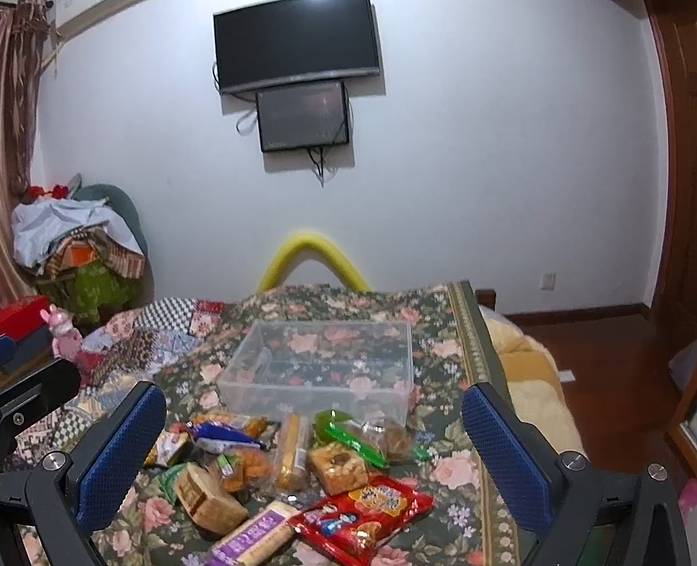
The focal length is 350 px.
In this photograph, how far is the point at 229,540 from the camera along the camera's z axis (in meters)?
0.253

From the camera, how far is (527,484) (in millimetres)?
68

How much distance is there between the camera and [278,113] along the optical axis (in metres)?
1.328

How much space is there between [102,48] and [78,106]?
369mm

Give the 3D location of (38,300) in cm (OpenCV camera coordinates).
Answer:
(-104.7, 5.7, 84.6)

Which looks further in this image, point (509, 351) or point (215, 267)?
point (215, 267)

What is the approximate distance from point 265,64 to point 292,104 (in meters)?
0.223

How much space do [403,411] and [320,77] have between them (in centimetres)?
134.2

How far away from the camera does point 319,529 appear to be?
0.271 meters

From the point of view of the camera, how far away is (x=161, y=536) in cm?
26.7

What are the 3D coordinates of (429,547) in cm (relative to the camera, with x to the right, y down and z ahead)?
(8.6, 25.5, 26.4)

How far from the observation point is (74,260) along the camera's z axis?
1.210 m

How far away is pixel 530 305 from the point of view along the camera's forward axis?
5.507 feet

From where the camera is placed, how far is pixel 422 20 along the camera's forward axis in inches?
47.35

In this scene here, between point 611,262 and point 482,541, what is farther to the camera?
point 611,262

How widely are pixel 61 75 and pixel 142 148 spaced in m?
0.888

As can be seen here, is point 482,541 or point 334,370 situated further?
point 334,370

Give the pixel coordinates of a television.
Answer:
[295, 41]
